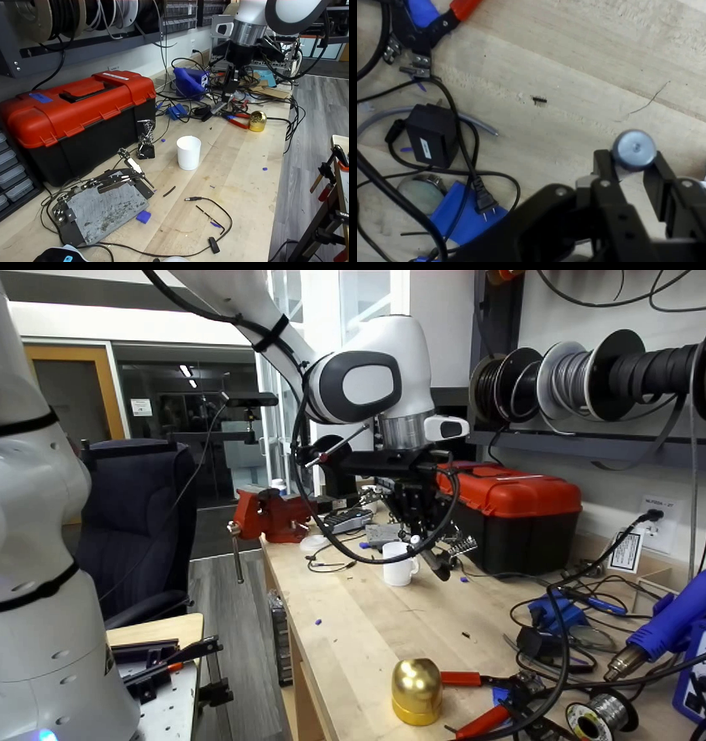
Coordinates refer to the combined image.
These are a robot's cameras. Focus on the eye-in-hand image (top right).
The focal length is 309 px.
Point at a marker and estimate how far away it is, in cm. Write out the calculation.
Location: (635, 150)
Edge pixels: (613, 159), (654, 142)
Apparent size = sqrt((654 - 613)^2 + (159 - 142)^2) = 44 px
Actual size ≈ 2.2 cm
Distance from the camera = focal length * actual size / apparent size = 309 * 2.2 / 44 = 15.5 cm
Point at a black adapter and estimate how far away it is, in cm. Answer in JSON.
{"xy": [433, 134], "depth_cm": 29.7}
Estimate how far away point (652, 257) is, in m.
0.078
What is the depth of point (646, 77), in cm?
31.0
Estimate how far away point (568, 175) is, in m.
0.374
